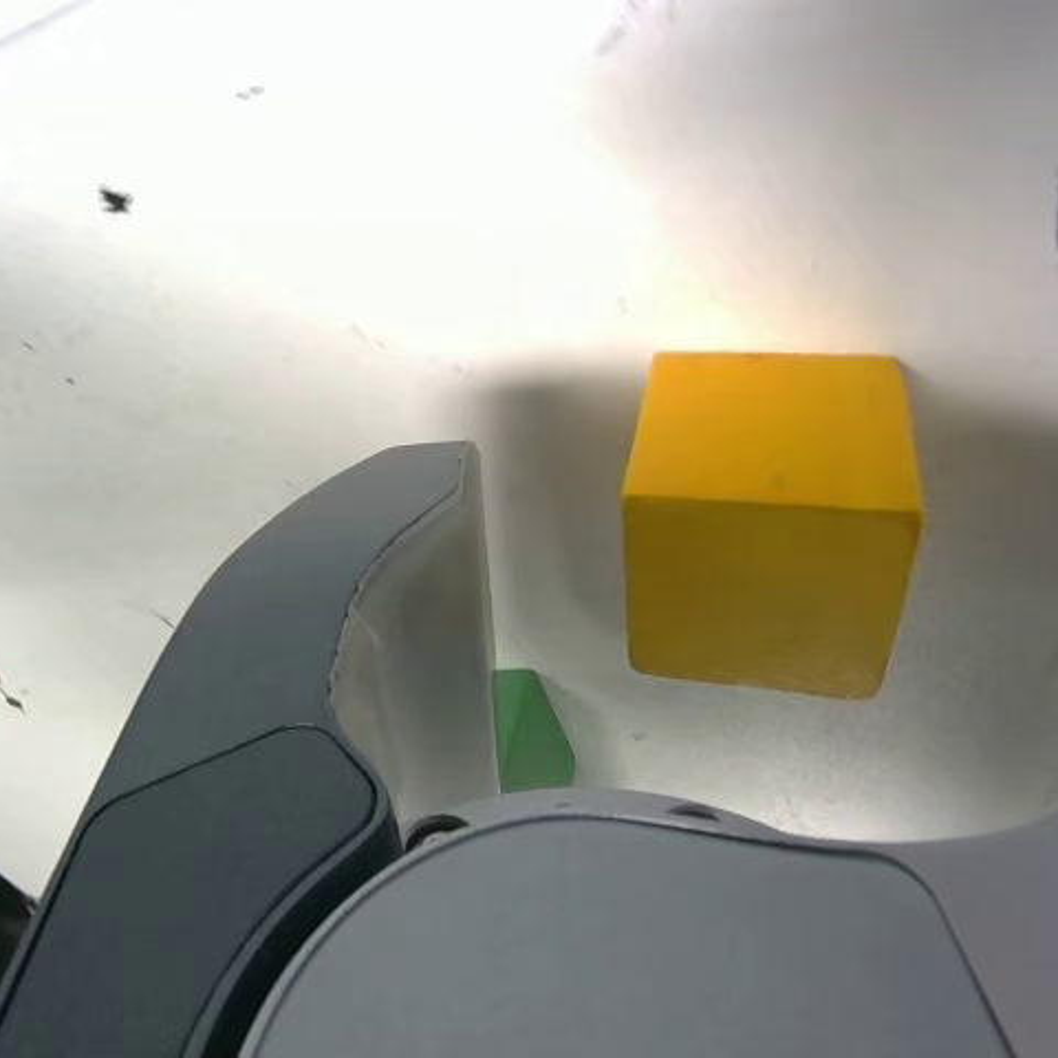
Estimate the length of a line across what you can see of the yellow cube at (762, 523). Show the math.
Physical size ≈ 3.6 cm
Edges: (624, 518), (919, 529)
Size in pixels = sqrt((919 - 624)^2 + (529 - 518)^2) = 295 px
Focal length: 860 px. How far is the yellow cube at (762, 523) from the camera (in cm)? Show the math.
Depth = focal length * physical size / size in pixels = 860 * 3.6 / 295 = 10.5 cm
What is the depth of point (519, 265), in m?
0.147
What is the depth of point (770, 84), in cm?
11.9
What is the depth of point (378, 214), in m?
0.148
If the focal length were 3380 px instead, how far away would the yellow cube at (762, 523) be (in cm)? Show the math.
Depth = focal length * physical size / size in pixels = 3380 * 3.6 / 295 = 41.2 cm
